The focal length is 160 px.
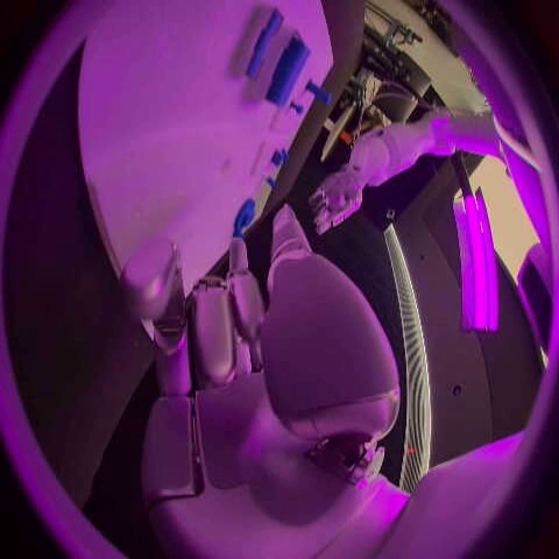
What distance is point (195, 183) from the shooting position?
13.4 centimetres

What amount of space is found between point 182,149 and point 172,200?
0.039 m

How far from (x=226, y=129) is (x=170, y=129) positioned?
0.220 feet

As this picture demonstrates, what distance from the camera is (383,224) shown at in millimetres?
2533

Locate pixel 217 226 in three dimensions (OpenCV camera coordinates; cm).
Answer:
(-9.6, -6.9, 23.9)

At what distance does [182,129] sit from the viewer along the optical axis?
3.30 inches

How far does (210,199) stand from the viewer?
6.93 inches

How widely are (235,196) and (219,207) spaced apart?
0.042 meters

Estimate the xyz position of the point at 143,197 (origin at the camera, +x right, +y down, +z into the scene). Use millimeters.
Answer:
(-99, -50, 86)

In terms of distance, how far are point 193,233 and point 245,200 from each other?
0.473ft

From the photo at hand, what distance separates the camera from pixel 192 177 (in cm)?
12.6

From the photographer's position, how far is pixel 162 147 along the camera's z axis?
0.078 metres

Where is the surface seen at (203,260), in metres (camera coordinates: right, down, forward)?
(-0.129, -0.028, 0.260)

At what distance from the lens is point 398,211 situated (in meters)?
2.303

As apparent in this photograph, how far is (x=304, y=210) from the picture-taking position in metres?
1.294

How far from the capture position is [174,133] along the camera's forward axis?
0.261ft
